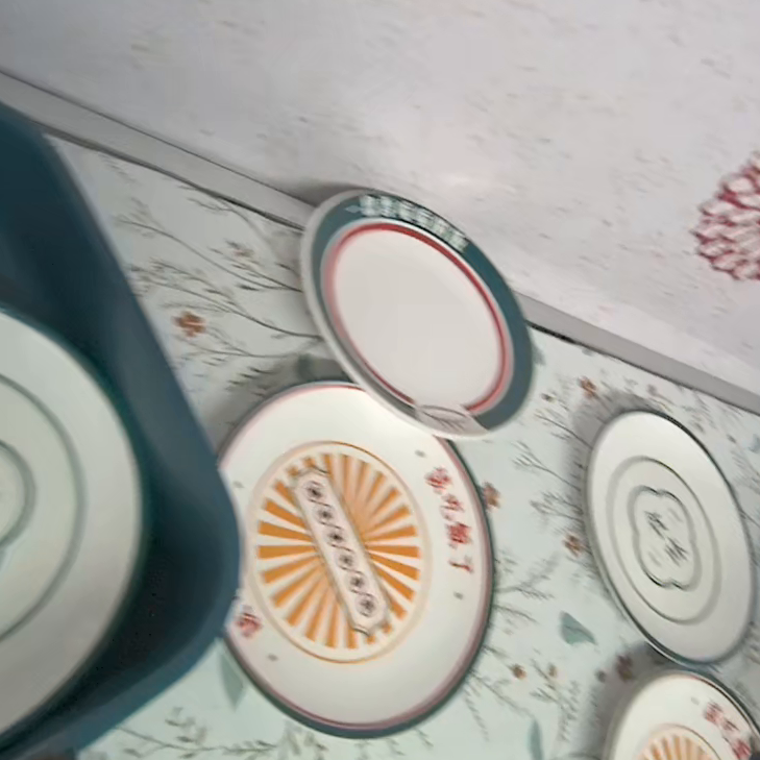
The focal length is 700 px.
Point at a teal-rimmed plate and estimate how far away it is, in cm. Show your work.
Location: (419, 320)
Opposite edges: (326, 202), (505, 423)
Apparent size = sqrt((505 - 326)^2 + (423 - 202)^2) = 284 px
Physical size ≈ 17.6 cm
Depth = focal length * physical size / apparent size = 700 * 17.6 / 284 = 43.4 cm
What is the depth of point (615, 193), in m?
0.496
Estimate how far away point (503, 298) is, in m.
0.512
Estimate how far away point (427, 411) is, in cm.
42.2
